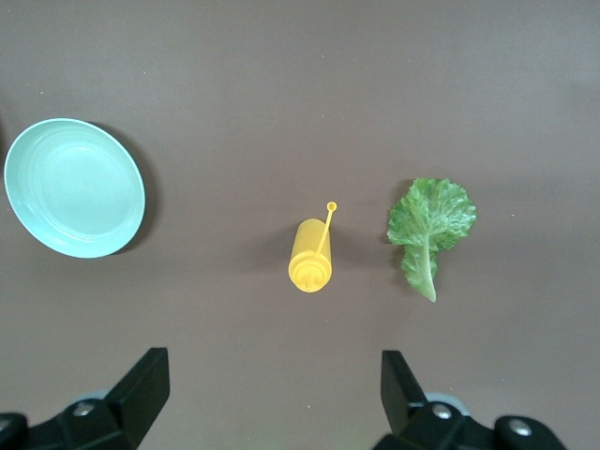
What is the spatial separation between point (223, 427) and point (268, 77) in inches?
23.37

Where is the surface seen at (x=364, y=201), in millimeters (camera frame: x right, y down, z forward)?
(88, -36, 519)

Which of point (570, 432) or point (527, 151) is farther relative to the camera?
point (570, 432)

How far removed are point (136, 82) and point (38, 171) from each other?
7.67 inches

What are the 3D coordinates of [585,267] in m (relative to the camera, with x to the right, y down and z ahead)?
(0.421, 0.061, 0.534)

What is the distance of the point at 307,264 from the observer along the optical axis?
38.9 centimetres

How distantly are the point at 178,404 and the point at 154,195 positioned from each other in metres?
0.376

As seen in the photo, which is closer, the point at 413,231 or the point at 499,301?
the point at 413,231

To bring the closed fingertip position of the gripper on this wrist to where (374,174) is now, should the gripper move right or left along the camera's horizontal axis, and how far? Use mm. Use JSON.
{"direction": "right", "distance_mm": 112}

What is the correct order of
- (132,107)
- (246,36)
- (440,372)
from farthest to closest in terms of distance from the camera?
(440,372) → (132,107) → (246,36)

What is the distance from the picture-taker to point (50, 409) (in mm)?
650

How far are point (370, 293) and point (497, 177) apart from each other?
24.6cm

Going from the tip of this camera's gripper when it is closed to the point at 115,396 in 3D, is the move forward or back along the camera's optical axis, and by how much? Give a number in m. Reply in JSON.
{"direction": "back", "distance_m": 0.050}

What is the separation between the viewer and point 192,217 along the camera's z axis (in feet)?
1.760

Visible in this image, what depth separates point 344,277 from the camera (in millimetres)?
554

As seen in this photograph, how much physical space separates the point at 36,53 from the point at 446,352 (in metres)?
0.739

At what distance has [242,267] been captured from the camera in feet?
1.824

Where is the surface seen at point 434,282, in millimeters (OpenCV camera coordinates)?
(201, 86, 552)

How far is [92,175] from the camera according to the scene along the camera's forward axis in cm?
51.9

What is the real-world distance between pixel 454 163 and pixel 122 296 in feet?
1.782

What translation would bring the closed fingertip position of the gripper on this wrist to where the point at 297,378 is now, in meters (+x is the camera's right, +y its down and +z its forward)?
(0.003, 0.197, 0.447)

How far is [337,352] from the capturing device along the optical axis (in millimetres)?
593

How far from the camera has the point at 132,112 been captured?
0.496m

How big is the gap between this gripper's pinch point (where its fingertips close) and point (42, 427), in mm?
88

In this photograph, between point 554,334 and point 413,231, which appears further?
point 554,334

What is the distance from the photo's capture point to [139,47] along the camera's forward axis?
47.3 centimetres

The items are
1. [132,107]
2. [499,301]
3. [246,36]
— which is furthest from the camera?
[499,301]
